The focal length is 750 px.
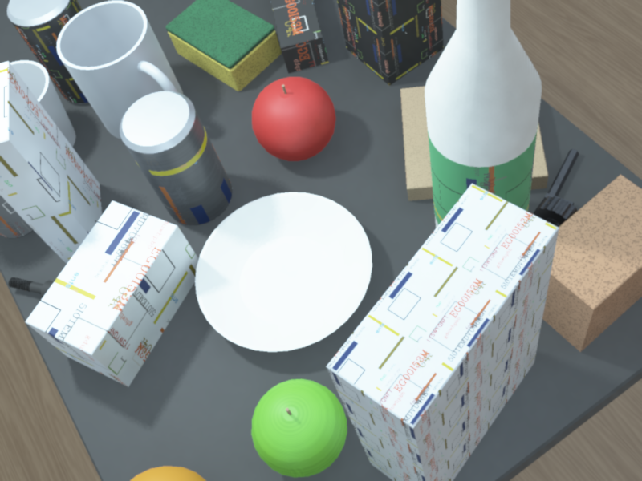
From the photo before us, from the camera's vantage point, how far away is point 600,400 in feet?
1.861

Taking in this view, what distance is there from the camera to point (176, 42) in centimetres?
81.3

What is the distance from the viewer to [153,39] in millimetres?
724

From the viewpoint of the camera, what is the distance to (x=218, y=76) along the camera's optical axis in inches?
31.43

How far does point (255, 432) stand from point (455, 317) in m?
0.213

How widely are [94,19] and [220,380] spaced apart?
384mm

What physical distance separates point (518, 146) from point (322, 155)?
0.264 metres

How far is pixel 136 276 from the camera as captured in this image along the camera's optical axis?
0.607 metres

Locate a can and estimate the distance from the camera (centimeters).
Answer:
(176,157), 62.4 centimeters

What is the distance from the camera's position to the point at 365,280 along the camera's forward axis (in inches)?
24.60

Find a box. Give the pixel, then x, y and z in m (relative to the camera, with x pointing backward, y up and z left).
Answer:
(448, 339), at (-0.394, -0.052, -0.067)

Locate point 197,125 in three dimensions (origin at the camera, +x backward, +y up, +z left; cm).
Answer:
(-62.8, 9.6, 10.4)

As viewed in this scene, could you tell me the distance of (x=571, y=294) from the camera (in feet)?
1.753

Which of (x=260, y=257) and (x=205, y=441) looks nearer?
(x=205, y=441)

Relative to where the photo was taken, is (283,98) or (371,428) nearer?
(371,428)

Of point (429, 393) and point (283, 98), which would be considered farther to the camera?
point (283, 98)

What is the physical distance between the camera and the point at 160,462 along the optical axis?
60.1 centimetres

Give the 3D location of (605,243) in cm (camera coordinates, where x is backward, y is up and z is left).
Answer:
(-54.5, -0.2, -20.6)

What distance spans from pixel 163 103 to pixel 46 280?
0.214 m
